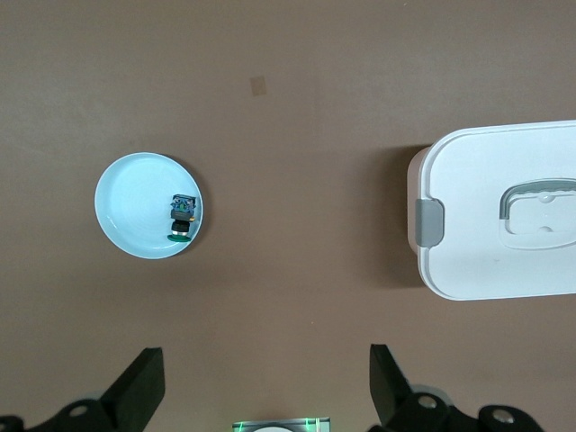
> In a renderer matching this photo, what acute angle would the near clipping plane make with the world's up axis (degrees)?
79 degrees
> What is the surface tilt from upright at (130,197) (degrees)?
88 degrees
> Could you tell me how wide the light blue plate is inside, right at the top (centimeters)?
17 centimeters
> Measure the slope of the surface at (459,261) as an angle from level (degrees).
1 degree
